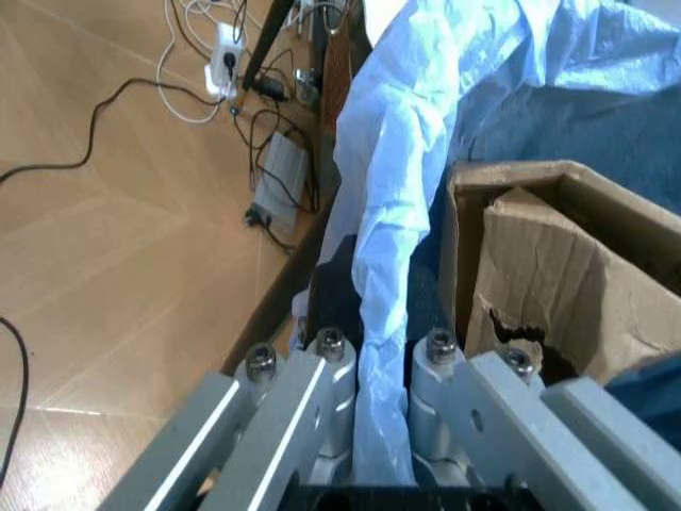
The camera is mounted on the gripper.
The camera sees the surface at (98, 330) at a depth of 28.7 inches.
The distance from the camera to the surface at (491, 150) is 6.4 inches.
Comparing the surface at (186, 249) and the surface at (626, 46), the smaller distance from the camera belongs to the surface at (626, 46).
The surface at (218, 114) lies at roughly 43.4 inches from the camera.
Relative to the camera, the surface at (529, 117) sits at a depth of 6.1 inches.
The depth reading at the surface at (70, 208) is 30.9 inches.
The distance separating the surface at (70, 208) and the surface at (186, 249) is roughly 10.1 inches.
